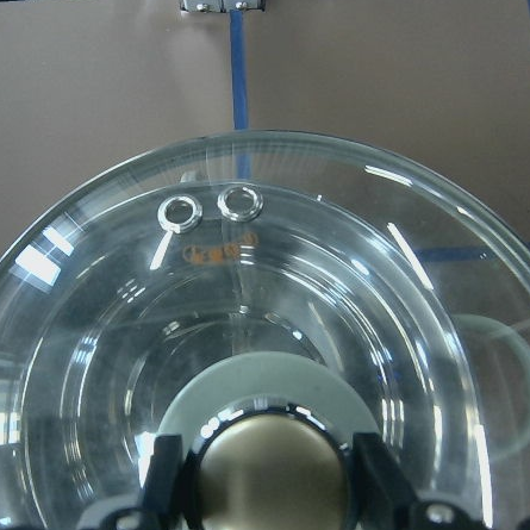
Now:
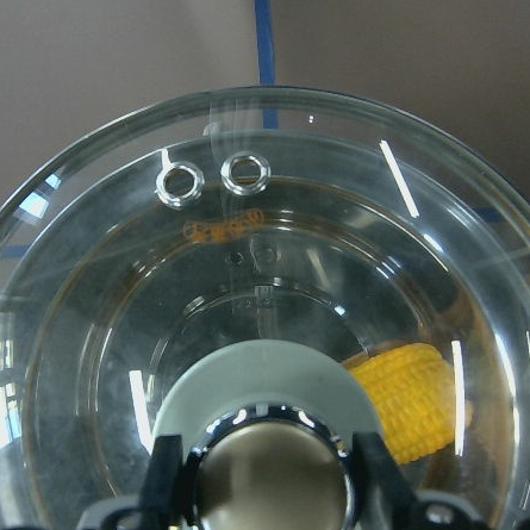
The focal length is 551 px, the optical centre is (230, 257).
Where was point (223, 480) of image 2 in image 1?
moved
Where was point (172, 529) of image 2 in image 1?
moved
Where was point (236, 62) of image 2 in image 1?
[213, 115]
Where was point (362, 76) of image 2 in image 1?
[324, 131]
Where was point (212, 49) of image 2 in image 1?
[192, 103]
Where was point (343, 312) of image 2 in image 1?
[296, 336]
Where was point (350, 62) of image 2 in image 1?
[314, 118]
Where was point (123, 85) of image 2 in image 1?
[112, 132]
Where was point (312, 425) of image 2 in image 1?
moved
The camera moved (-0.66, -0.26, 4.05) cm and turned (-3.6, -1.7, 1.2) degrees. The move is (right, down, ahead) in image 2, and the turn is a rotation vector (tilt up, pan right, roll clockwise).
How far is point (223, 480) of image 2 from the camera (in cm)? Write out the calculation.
In image 1: it moved, so can't triangulate
Estimated depth ≈ 14.7 cm
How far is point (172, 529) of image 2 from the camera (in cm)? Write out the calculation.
In image 1: it moved, so can't triangulate
Estimated depth ≈ 10.8 cm
